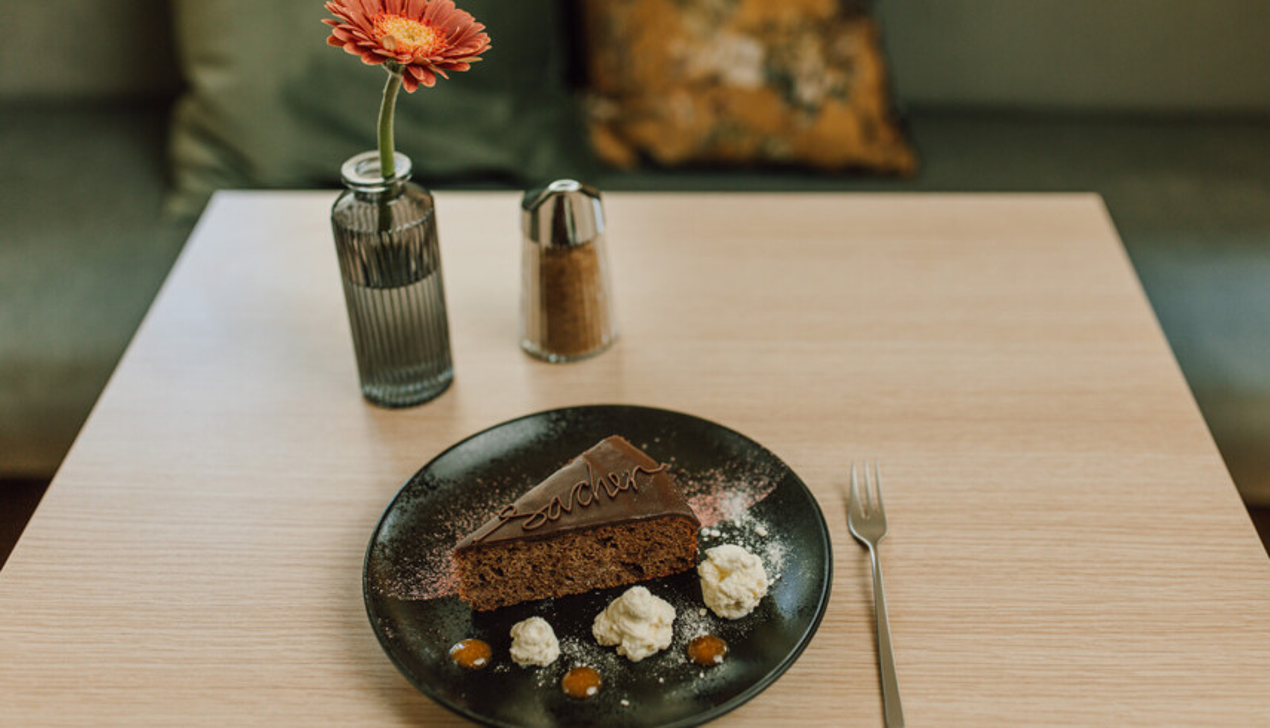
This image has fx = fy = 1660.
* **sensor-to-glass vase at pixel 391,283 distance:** 91.9cm
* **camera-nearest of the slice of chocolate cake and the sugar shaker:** The slice of chocolate cake
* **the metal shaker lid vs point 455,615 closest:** Point 455,615
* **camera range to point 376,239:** 90.5cm
